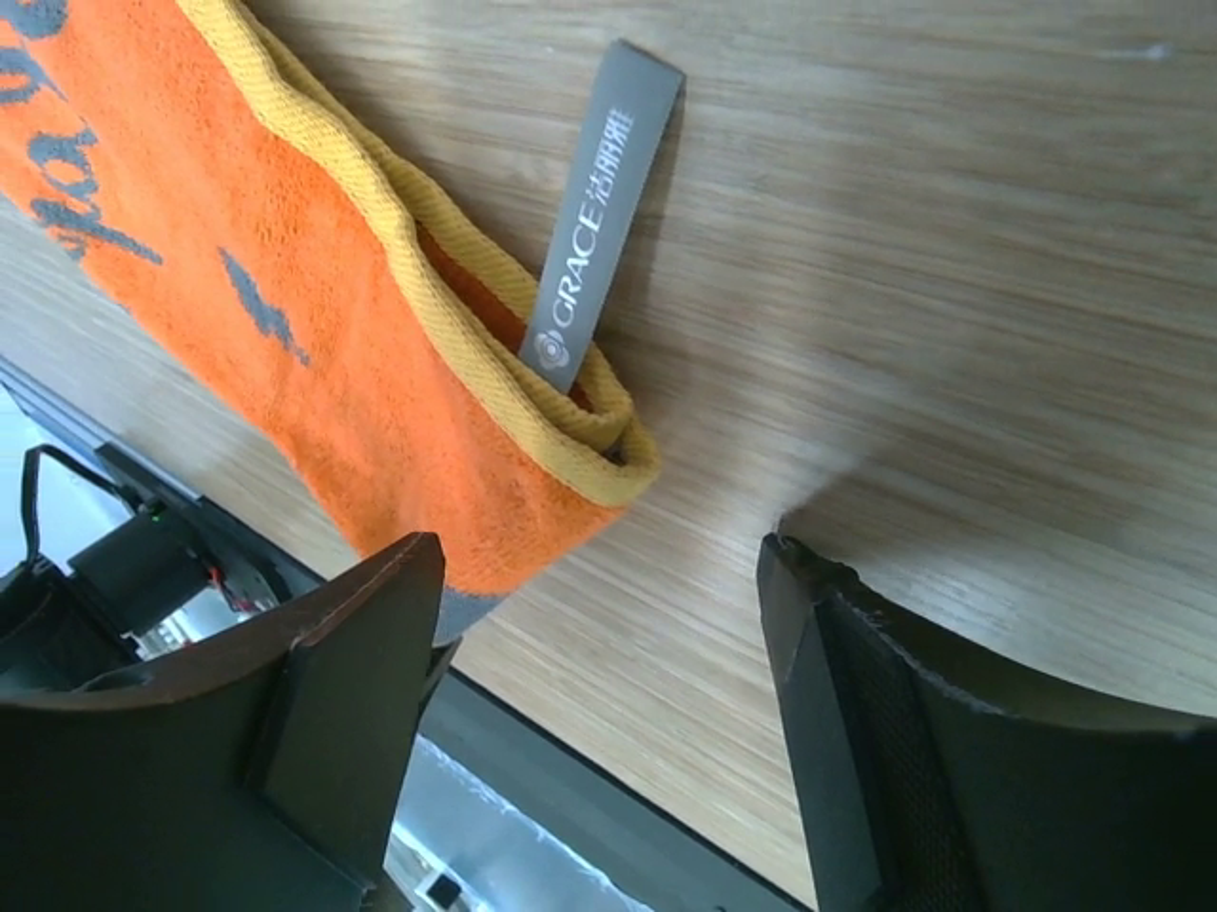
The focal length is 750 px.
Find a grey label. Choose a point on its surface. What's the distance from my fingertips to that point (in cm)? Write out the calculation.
Where the fingertips would meet: pixel (597, 545), depth: about 14.9 cm
Grey label: pixel (599, 209), depth: about 11.8 cm
Forward = object depth - fingertip depth = 11.8 - 14.9 = -3.1 cm
Right of the fingertips: about 0.1 cm
Down from the fingertips: about -5.7 cm
Straight-line distance = sqrt(forward^2 + right^2 + down^2) = sqrt((-3.1)^2 + 0.1^2 + (-5.7)^2) = 6.5 cm
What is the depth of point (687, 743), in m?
0.23
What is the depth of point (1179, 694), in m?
0.11
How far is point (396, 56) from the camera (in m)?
0.13
